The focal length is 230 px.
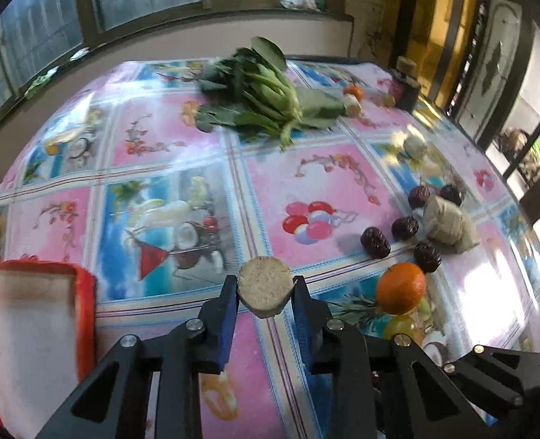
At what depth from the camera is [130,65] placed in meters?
0.268

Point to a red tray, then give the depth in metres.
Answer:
(85, 305), 0.100 metres

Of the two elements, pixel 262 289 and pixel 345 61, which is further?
pixel 345 61

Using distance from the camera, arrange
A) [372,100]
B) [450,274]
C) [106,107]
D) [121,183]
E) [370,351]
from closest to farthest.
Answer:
1. [370,351]
2. [450,274]
3. [121,183]
4. [106,107]
5. [372,100]

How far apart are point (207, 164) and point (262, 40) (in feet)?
0.774

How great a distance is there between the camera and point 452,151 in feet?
0.763

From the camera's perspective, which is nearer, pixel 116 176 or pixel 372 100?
pixel 116 176

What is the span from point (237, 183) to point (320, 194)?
2.72 inches

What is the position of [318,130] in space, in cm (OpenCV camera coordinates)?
(5.4, -10.0, 23.4)

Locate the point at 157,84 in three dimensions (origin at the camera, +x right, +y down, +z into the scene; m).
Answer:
(-0.159, -0.194, 0.251)

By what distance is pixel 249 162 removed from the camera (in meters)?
0.200

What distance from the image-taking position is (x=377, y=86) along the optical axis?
336 mm

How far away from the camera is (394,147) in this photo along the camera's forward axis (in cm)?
22.5

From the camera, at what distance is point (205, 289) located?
0.442ft

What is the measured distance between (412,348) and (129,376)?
3.64 inches

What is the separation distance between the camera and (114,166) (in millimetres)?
185

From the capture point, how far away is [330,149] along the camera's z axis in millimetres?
215

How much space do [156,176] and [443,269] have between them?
0.265 meters
